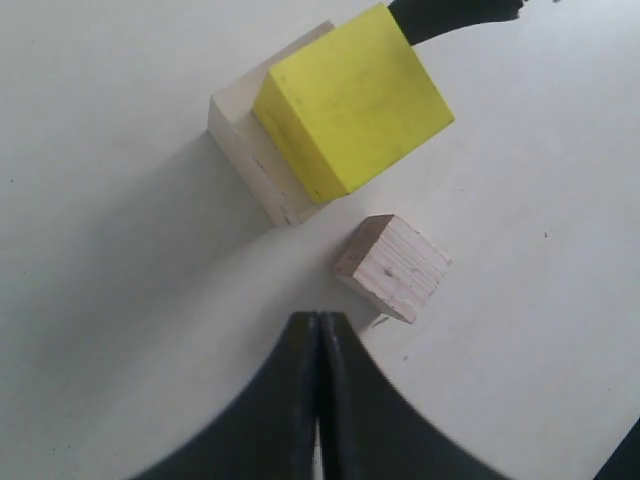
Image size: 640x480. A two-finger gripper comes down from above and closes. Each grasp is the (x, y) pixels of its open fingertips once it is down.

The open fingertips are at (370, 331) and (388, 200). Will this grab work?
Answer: No

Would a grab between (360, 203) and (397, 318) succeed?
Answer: No

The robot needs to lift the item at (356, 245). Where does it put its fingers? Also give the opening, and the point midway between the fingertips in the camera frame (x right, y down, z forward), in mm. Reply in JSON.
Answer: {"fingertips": [[354, 312], [414, 221]], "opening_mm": 75, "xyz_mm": [45, 33, 333]}

